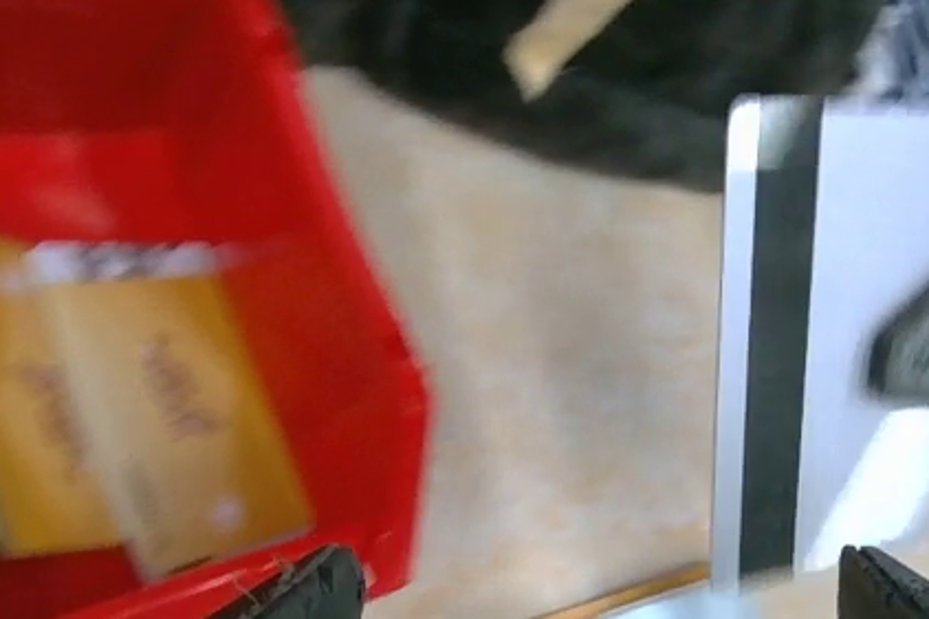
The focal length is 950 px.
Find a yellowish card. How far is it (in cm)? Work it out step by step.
Location: (188, 448)
Edges: (86, 440), (259, 382)
Apparent size = sqrt((259 - 86)^2 + (440 - 382)^2) = 182 px
Physical size: about 5.3 cm
Depth = focal length * physical size / apparent size = 950 * 5.3 / 182 = 27.7 cm
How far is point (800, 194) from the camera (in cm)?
15.8
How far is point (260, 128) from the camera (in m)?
0.26
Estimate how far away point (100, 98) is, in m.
0.28
